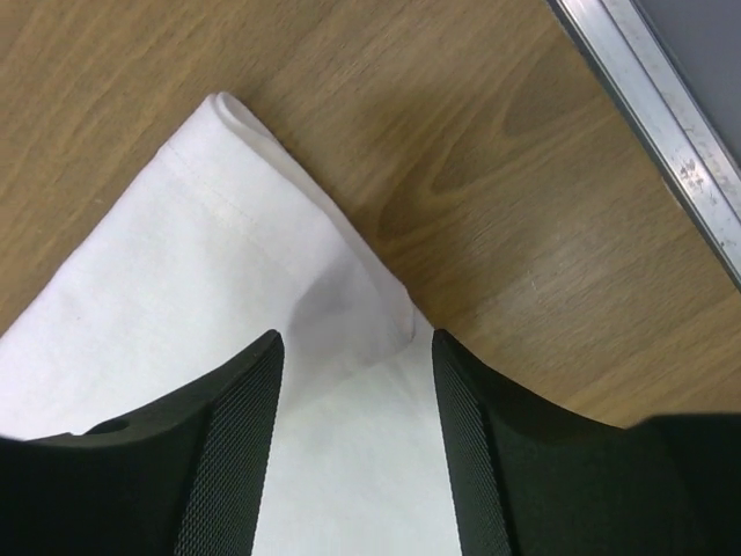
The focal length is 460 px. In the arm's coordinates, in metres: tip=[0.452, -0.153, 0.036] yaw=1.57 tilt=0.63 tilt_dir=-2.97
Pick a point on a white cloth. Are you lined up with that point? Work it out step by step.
White cloth: at (222, 248)
Spot straight below the gripper: (360, 327)
Offset right in the picture ≈ -0.048 m
Offset up in the picture ≈ 0.028 m
Picture right, in the arm's axes = (cos(yaw), sin(yaw)) = (cos(1.57), sin(1.57)) = (0.001, 1.000)
Picture up, in the arm's axes = (-sin(yaw), cos(yaw)) = (-1.000, 0.001)
Move = offset right × picture right + offset up × picture up = -0.048 × (0.001, 1.000) + 0.028 × (-1.000, 0.001) = (-0.028, -0.048) m
Target = tip + move = (0.452, -0.153) + (-0.028, -0.048) = (0.424, -0.201) m
Length of the move = √((-0.028)² + (-0.048)²) = 0.056 m
Lined up (within 0.02 m)? 0.056 ≥ 0.02, so no
